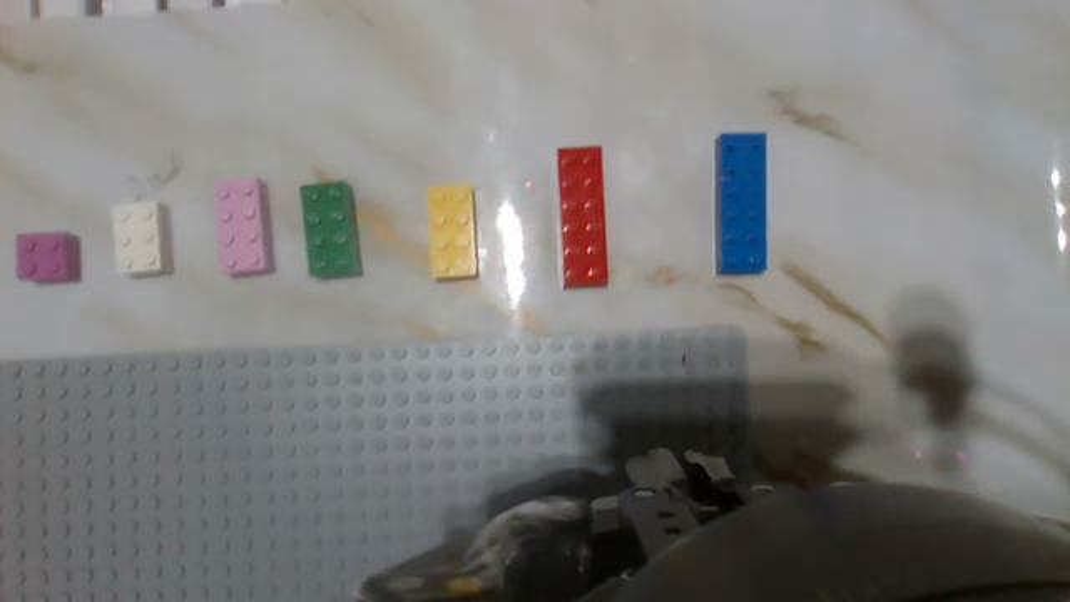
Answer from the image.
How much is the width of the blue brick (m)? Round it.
0.02
